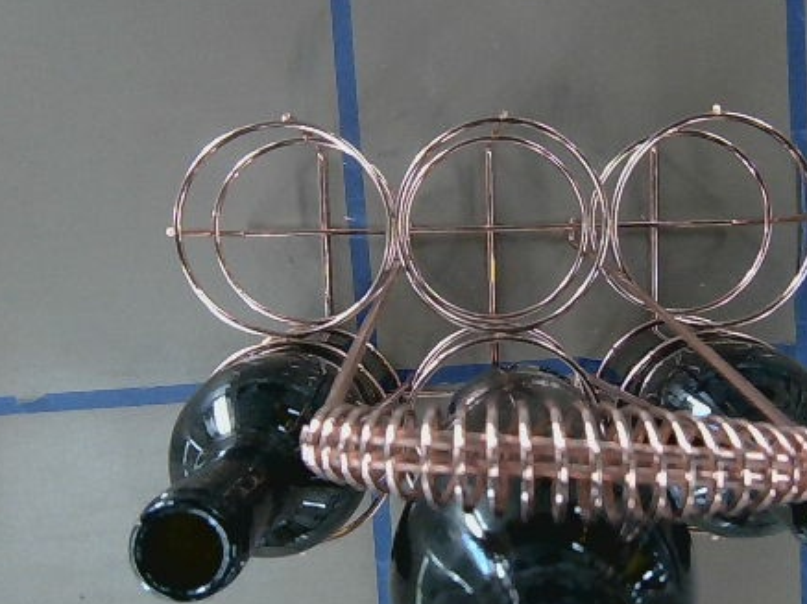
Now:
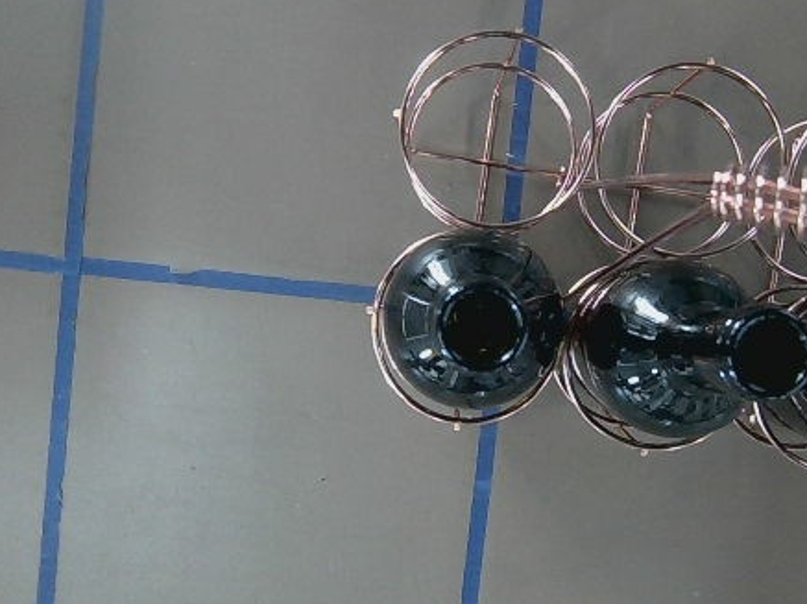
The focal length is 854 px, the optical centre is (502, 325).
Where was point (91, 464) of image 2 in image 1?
out of view
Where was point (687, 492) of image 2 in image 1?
hidden
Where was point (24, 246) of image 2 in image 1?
out of view
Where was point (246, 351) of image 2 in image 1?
[112, 470]
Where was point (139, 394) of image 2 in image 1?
[11, 532]
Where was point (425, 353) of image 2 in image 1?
hidden
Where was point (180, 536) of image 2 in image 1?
out of view
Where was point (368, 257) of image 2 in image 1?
[218, 353]
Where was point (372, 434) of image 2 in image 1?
hidden
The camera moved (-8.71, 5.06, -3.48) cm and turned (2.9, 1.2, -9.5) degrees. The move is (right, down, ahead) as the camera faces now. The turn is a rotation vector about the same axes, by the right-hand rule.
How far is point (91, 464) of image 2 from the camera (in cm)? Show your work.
Match in image 1: out of view, so can't triangulate
Estimated depth ~ 49.0 cm
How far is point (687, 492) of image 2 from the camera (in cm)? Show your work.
Match in image 1: hidden, so can't triangulate
Estimated depth ~ 50.7 cm
